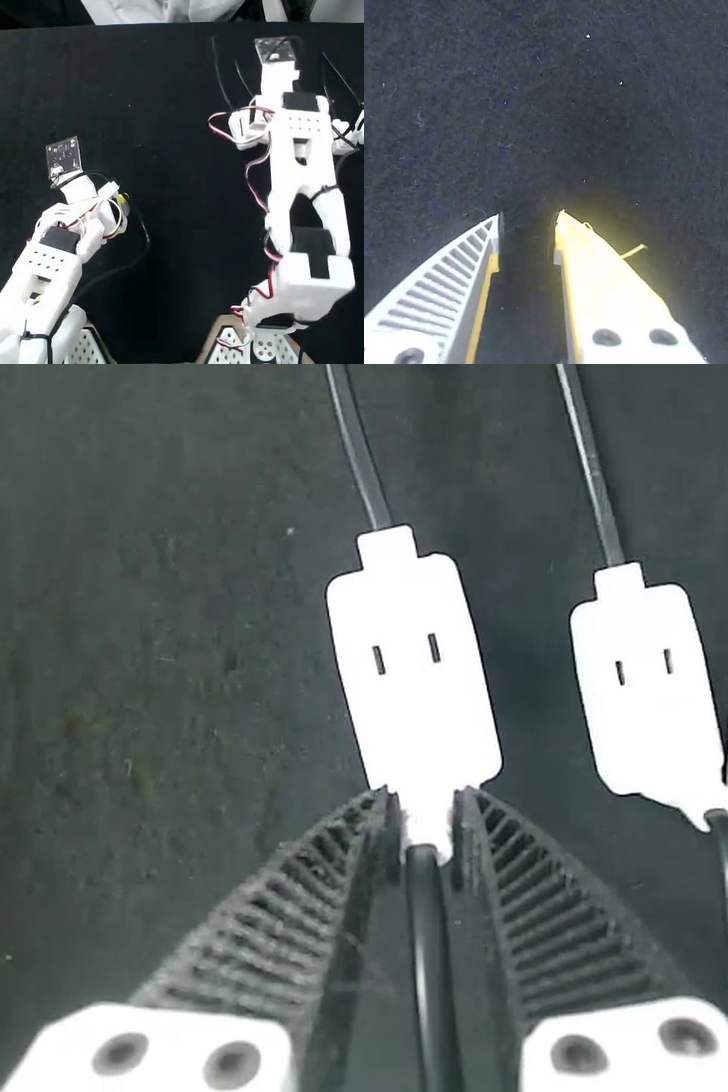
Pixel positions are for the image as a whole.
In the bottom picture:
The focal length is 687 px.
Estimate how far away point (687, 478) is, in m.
0.18
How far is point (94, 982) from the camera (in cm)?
19.7
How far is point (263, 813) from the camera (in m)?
0.19
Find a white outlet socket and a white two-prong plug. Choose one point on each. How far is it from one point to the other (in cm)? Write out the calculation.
White outlet socket: pixel (415, 689), depth: about 14.0 cm
White two-prong plug: pixel (429, 830), depth: about 13.4 cm
Difference in the image plane: about 2.8 cm
Depth difference = 14.0 - 13.4 = 0.6 cm
Distance = sqrt(difference in the image plane^2 + depth difference^2) = sqrt(2.8^2 + 0.6^2) = 2.9 cm
